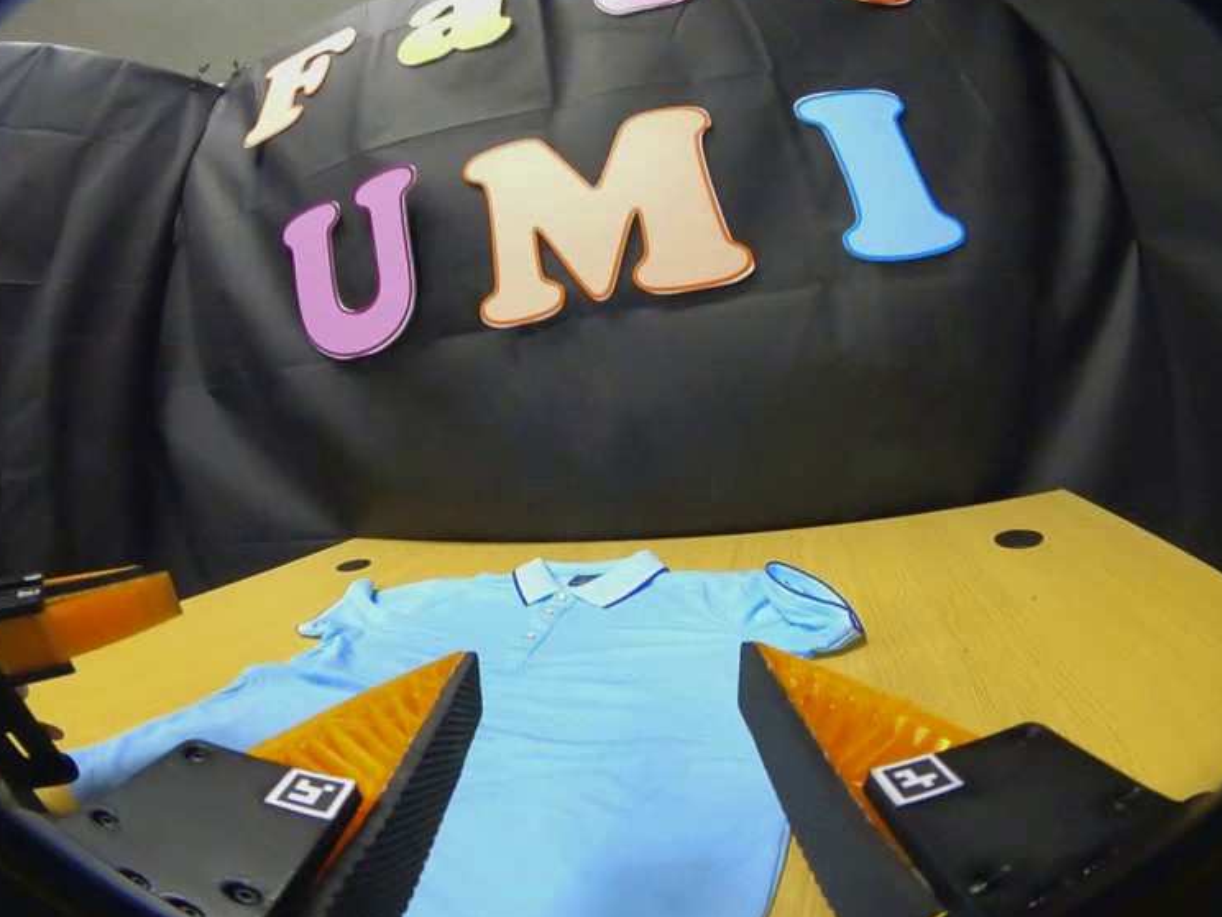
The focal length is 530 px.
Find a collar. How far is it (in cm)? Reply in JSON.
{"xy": [536, 580], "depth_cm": 55.3}
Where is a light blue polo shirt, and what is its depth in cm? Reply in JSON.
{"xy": [639, 733], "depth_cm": 27.5}
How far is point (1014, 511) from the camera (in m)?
0.503
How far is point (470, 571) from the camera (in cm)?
62.2
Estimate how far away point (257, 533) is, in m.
0.781
